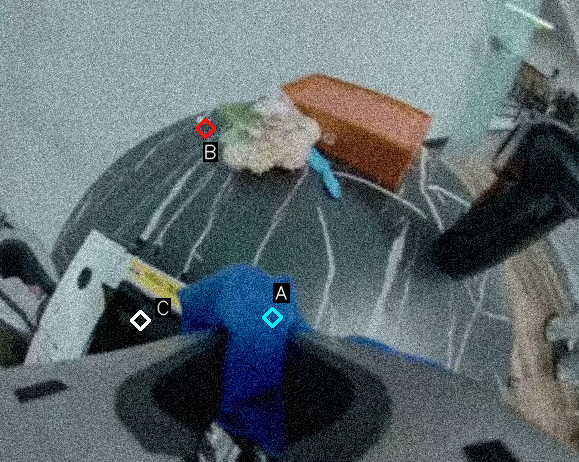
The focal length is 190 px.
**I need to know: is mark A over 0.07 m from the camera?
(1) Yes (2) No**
1

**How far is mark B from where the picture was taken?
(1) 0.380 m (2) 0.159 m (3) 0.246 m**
1

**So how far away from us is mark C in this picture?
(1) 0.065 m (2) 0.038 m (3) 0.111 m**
3

